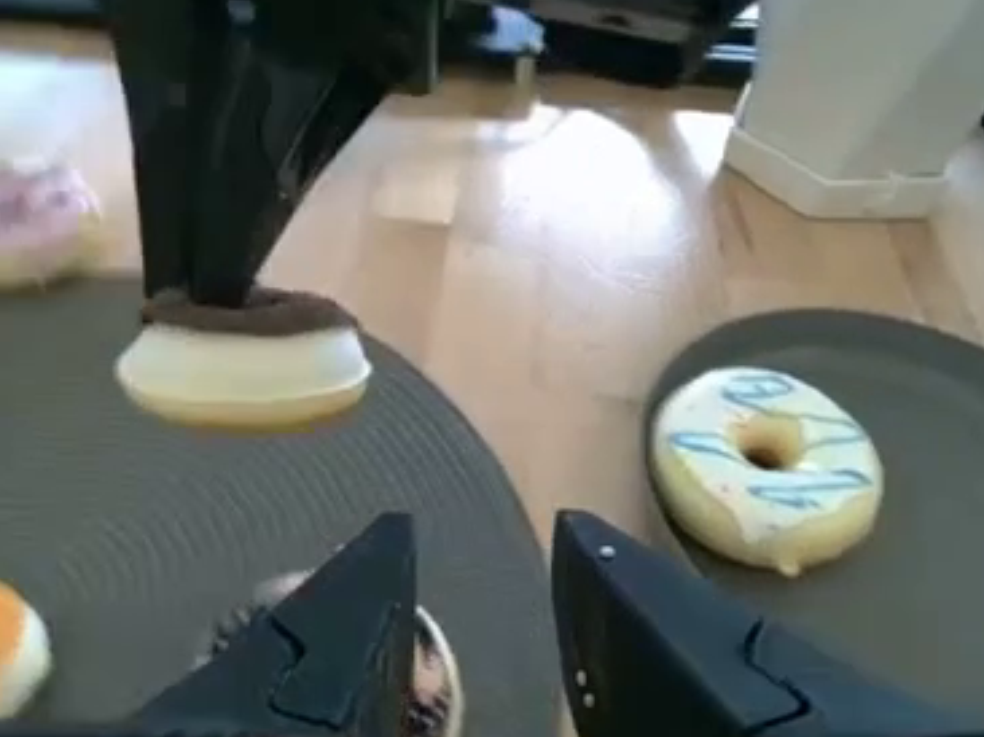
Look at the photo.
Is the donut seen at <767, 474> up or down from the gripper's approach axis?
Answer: Down
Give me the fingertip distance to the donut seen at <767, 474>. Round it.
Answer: Approximately 0.23 m
